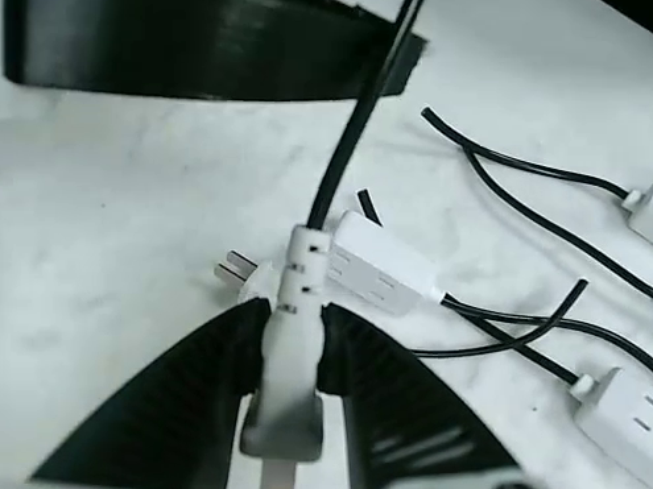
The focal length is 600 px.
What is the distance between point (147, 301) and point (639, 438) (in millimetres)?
204

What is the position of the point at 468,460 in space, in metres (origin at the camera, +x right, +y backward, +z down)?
(0.020, -0.088, 0.031)

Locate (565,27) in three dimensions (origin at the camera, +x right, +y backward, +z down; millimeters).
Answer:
(175, -443, -160)

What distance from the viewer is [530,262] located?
0.997ft

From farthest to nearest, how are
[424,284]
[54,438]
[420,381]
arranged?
[424,284] > [54,438] > [420,381]

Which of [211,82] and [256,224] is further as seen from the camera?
[256,224]

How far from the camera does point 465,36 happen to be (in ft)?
1.385

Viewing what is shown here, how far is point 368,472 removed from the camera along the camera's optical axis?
0.086 metres

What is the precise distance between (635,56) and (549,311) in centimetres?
24.6

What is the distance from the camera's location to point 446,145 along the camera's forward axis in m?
0.350

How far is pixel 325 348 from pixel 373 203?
19.8 cm

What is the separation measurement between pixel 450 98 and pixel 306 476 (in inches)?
9.80

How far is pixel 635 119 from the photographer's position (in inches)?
15.22

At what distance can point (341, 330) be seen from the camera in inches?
5.00

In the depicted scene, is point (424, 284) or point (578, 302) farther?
point (578, 302)

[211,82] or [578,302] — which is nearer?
[211,82]

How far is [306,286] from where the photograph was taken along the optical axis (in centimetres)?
12.7

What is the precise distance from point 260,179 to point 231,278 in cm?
7.5

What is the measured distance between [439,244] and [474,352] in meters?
0.062

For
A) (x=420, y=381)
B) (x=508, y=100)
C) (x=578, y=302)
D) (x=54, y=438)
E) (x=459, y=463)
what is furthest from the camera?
(x=508, y=100)

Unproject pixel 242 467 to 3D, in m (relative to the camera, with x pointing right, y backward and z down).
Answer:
(-0.032, -0.227, 0.083)

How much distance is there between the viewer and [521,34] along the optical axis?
1.413ft

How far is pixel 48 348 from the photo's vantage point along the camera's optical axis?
0.243 metres
